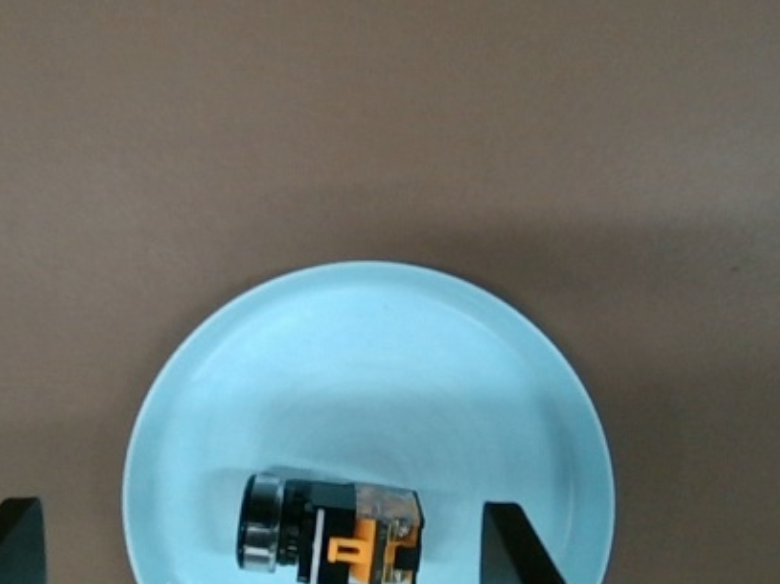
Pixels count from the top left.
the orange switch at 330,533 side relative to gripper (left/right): right
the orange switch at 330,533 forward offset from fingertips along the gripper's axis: 9.8 cm
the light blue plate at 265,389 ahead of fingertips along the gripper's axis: 13.2 cm
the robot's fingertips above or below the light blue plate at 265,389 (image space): below
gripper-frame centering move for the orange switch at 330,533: 1.8 cm to the right / 4.4 cm down
